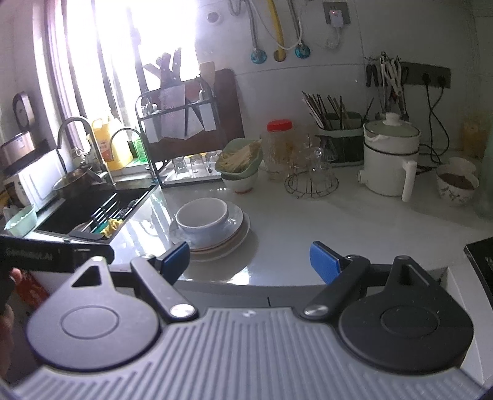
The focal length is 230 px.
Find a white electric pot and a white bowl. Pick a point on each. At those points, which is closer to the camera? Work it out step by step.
White electric pot: pixel (391, 141), depth ≈ 47.7 cm
White bowl: pixel (240, 186), depth ≈ 68.1 cm
Depths: 47.7 < 68.1
Answer: white electric pot
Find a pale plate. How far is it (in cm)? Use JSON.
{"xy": [219, 252], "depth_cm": 44.6}
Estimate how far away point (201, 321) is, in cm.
5.0
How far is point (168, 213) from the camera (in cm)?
68.5
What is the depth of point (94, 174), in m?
0.89
